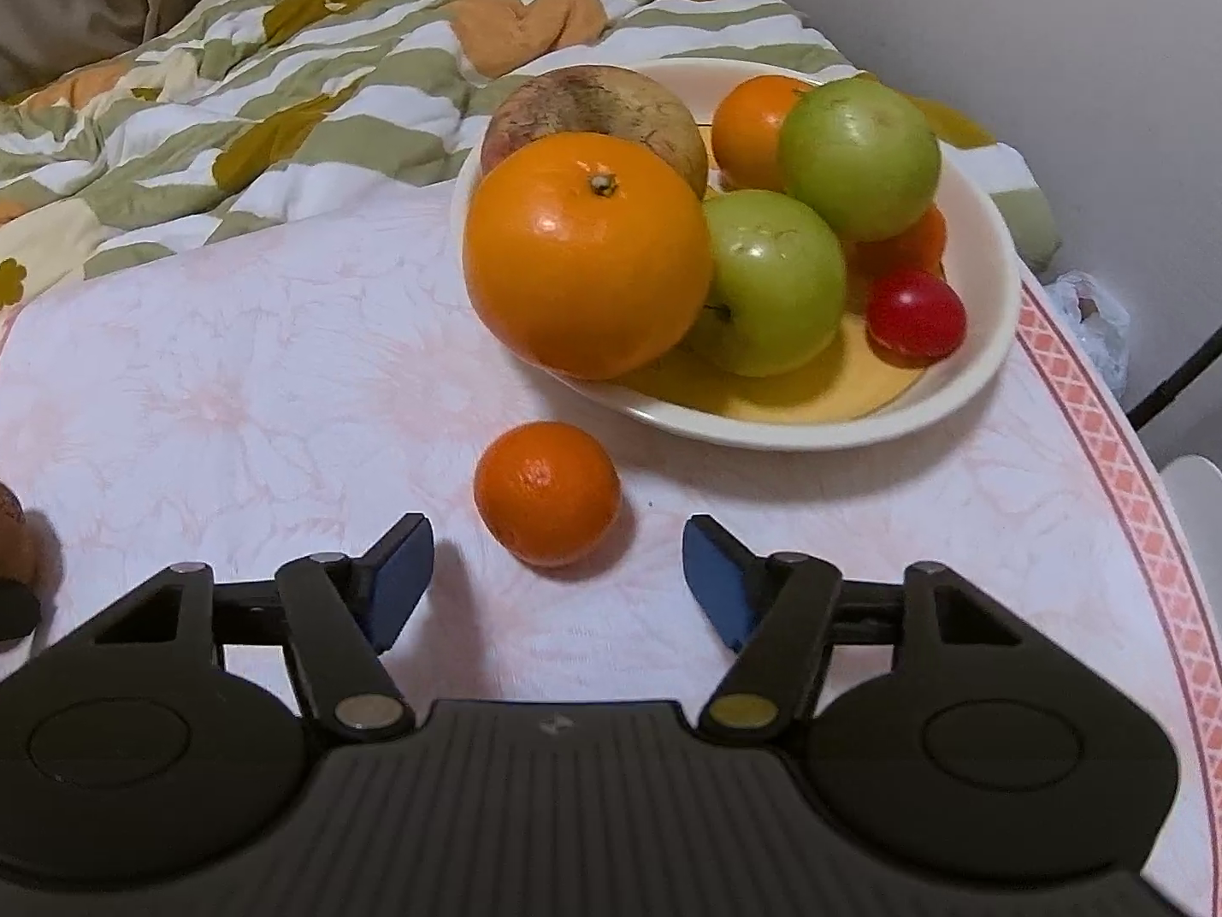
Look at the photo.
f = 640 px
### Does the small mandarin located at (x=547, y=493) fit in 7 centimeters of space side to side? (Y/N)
Y.

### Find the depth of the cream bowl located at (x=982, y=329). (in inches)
6.7 inches.

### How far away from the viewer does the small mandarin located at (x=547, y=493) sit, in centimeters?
14.8 centimeters.

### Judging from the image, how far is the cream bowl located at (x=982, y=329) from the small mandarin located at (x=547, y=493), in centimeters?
14.5 centimeters.

